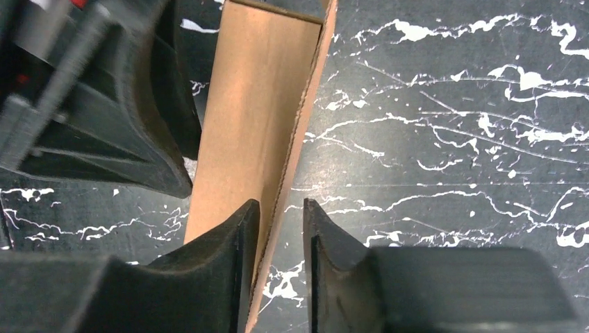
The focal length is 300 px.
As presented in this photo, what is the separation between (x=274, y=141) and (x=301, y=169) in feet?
0.341

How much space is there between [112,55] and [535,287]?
0.116 m

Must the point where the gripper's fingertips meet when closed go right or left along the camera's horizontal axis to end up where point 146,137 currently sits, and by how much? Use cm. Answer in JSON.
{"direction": "left", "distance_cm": 5.2}

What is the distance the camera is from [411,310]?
0.029 m

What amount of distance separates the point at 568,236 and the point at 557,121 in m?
0.113

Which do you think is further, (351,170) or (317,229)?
(351,170)

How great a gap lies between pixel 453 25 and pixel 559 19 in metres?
0.085

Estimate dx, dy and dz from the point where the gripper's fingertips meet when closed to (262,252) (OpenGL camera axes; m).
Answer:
(-0.009, -0.027, -0.011)

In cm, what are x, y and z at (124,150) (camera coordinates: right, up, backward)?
(-7.7, 0.9, -13.6)

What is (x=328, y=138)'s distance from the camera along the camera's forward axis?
252 millimetres

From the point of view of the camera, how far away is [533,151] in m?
0.262

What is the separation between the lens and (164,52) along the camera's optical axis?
135mm

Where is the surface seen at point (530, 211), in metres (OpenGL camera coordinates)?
(0.217, -0.038, -0.275)

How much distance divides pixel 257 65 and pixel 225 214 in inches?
3.13

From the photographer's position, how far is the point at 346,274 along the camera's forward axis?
1.65 inches

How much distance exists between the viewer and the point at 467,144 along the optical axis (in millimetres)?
258

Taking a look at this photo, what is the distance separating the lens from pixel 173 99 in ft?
0.511

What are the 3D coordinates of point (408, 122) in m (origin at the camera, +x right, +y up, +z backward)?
(0.095, 0.040, -0.252)

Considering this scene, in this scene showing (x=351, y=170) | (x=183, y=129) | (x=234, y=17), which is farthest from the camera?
(x=351, y=170)

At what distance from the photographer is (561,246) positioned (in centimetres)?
28.5

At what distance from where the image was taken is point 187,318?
0.182 ft

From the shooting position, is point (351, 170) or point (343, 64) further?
point (351, 170)

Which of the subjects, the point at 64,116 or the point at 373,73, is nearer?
the point at 64,116

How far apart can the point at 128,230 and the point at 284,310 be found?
0.530ft

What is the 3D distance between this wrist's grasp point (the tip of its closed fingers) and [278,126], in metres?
0.040

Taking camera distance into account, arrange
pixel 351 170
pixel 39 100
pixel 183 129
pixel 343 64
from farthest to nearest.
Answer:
pixel 351 170 → pixel 343 64 → pixel 183 129 → pixel 39 100

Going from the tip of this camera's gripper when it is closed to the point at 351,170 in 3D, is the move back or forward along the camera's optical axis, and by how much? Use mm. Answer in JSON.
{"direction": "forward", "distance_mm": 110}
